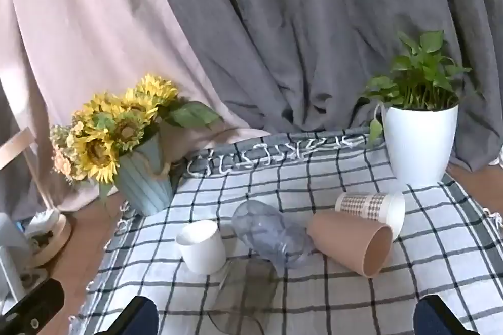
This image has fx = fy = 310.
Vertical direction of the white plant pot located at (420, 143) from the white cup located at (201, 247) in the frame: up
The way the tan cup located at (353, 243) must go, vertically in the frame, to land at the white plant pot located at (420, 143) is up.
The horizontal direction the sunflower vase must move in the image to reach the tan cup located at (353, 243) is right.
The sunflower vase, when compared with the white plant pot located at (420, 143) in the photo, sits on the left.
